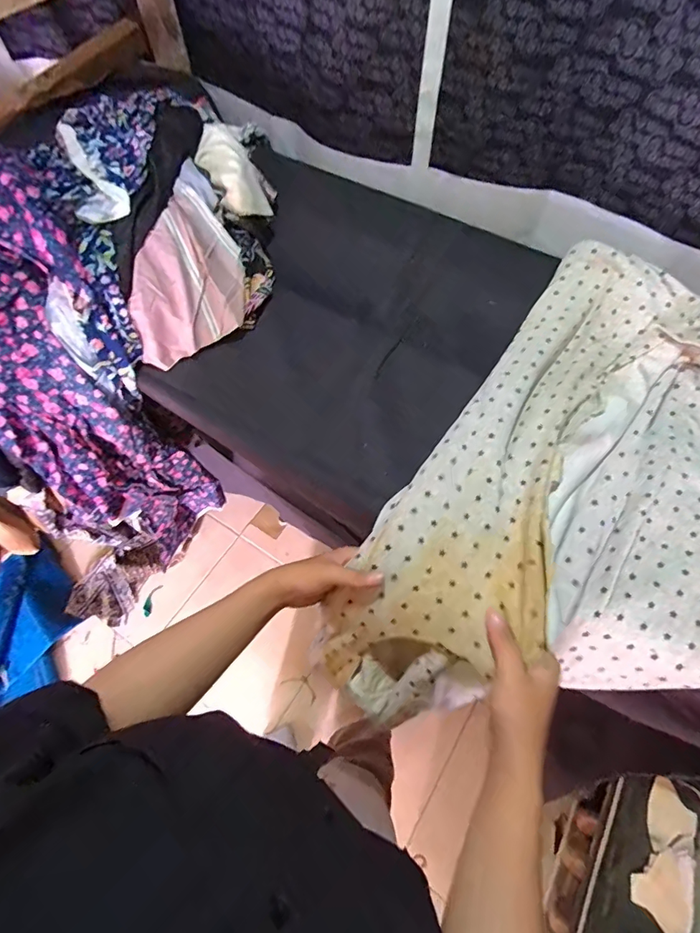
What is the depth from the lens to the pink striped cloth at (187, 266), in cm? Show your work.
Edges: (183, 164), (229, 335)
Real span across the view ≈ 22.1 cm
Apparent span = √((229 − 183)² + (335 − 164)²) = 177 px
Focal length ≈ 460 px
Depth = focal length × real span ÷ apparent span = 460 × 22.1 ÷ 177 = 57.4 cm
